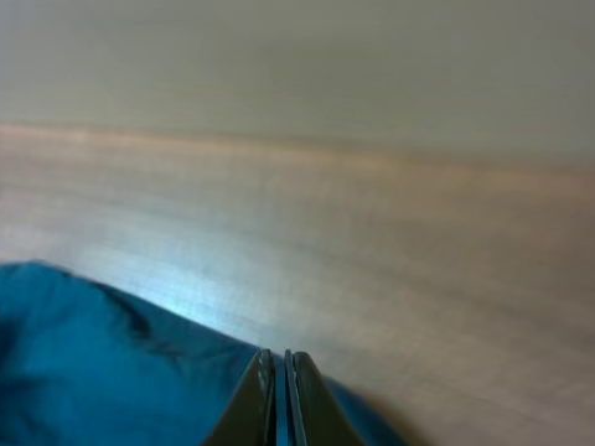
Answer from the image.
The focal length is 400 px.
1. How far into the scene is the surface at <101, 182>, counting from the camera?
41.9 cm
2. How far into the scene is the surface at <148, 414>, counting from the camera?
28.2 cm
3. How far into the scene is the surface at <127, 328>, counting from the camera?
32.0 cm
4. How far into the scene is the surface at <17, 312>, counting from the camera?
37.4 cm
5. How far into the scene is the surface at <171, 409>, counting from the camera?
27.7 cm
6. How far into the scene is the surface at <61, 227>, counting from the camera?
40.8 cm
